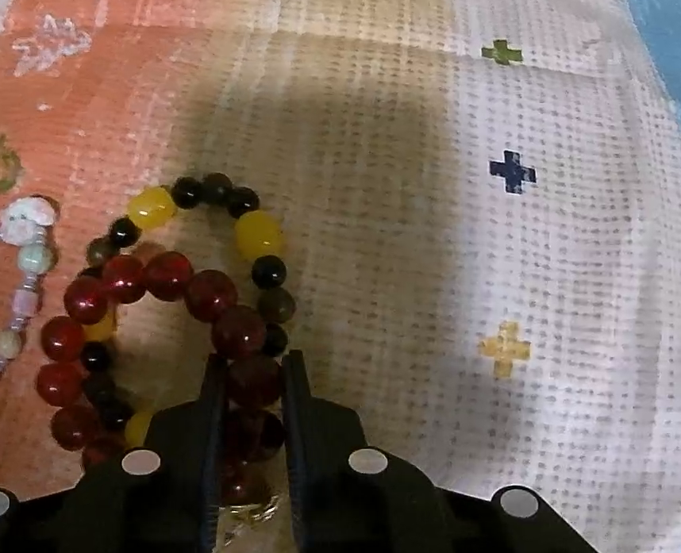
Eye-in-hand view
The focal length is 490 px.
* **the point at x=171, y=88 z distance from camera:** 0.160 meters
* **farther item, the point at x=531, y=40 vs the point at x=189, y=195:** The point at x=531, y=40
* **sensor-to-point at x=383, y=190 distance:** 0.150 meters
* **measured distance the point at x=189, y=195 to the point at x=166, y=40:** 0.077 meters
* **distance from camera to the point at x=635, y=486:** 0.119 meters
